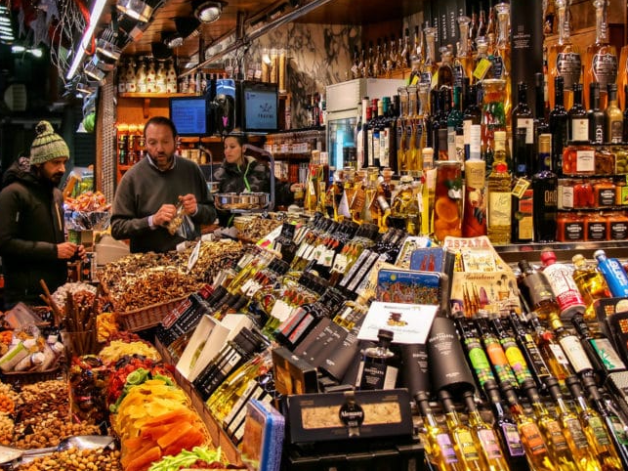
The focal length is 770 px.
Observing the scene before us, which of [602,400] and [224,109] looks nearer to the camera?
[602,400]

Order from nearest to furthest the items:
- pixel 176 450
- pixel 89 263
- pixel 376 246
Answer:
pixel 176 450 → pixel 376 246 → pixel 89 263

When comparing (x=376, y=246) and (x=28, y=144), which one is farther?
(x=28, y=144)

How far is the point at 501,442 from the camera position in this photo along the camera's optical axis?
193 cm

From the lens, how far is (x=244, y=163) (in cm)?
736

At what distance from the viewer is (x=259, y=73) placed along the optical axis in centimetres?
1014

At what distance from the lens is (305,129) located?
28.0ft

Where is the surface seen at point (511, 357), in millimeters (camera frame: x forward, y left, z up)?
(2105, -535, -330)

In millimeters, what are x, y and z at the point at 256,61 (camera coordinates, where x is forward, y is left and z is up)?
(10330, 771, 2330)

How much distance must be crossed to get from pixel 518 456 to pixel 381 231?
1244 mm

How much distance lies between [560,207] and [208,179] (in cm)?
526

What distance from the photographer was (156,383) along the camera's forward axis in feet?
9.14

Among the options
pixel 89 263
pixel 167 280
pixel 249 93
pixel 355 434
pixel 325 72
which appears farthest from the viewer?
pixel 325 72

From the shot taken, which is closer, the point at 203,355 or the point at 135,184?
the point at 203,355

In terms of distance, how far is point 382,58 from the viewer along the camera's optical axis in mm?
9477

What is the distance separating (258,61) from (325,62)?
2.95 ft

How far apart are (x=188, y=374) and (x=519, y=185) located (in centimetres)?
138

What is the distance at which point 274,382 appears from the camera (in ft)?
6.85

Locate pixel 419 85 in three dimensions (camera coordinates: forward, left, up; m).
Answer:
(3.19, -0.43, 0.62)

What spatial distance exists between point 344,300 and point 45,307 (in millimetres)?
2682

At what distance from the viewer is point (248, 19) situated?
25.8 ft

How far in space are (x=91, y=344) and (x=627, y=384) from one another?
7.35ft

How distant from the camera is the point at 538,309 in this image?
2378mm
